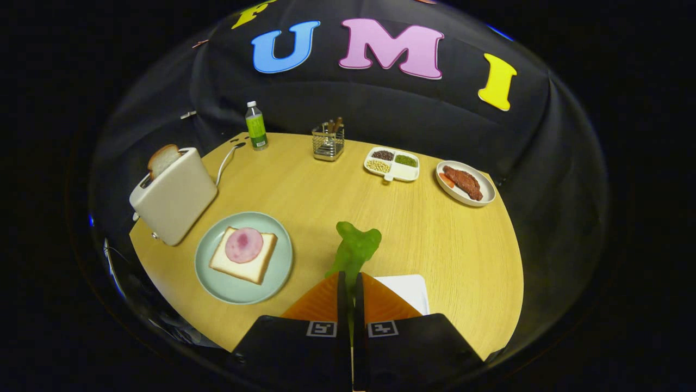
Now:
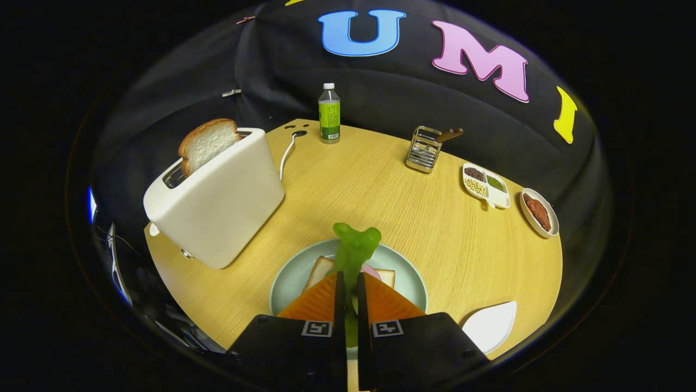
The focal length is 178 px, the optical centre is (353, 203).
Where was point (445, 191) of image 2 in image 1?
[346, 174]
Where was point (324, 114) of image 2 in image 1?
[250, 127]
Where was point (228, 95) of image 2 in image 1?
[185, 117]
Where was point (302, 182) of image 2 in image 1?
[232, 182]
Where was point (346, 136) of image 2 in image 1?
[273, 141]
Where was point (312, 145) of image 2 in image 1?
[246, 153]
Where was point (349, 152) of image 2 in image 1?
[273, 154]
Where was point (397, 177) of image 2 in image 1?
[305, 169]
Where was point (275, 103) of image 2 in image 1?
[225, 120]
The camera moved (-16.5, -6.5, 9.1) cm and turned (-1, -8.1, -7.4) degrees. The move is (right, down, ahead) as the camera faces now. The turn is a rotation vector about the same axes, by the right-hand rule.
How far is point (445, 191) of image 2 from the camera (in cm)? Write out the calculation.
Same point in image 1: (346, 174)
Lens distortion: too large to triangulate
Depth by eye ≈ 38.9 cm
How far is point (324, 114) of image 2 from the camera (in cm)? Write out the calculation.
Same point in image 1: (250, 127)
Lens distortion: too large to triangulate
Depth by eye ≈ 45.4 cm
